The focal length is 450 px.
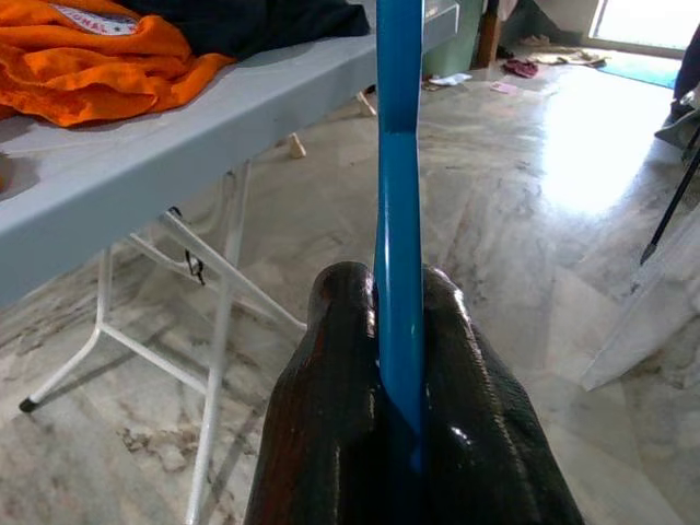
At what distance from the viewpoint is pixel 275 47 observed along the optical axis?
497 millimetres

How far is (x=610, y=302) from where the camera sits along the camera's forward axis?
47.42 inches

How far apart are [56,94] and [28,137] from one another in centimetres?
3.7

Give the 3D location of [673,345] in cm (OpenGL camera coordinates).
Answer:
(77.6, -20.5, -109.5)

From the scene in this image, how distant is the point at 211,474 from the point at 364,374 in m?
0.961

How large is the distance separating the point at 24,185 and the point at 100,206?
45 millimetres

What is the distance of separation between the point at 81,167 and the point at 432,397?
1.039ft

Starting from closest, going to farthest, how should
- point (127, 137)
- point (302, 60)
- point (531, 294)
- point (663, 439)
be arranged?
1. point (127, 137)
2. point (302, 60)
3. point (663, 439)
4. point (531, 294)

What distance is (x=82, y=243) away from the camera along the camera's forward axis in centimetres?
28.8

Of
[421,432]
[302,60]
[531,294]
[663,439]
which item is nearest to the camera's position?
[421,432]

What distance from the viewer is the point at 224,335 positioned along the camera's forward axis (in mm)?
802

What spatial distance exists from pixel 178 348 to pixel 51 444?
0.317m

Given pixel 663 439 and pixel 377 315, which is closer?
pixel 377 315

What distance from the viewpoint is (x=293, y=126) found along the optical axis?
1.389 ft

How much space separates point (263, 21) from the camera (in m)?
0.457

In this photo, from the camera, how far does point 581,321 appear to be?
1157mm

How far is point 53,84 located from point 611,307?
127.5 centimetres

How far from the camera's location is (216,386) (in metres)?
0.837

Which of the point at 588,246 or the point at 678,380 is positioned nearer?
the point at 678,380

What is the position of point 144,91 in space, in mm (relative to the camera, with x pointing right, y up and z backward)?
(-165, 133, -350)

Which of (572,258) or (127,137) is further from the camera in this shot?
(572,258)

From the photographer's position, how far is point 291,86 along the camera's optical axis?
1.366 feet

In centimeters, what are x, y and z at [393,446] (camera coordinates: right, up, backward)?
(0.5, -2.5, -6.1)
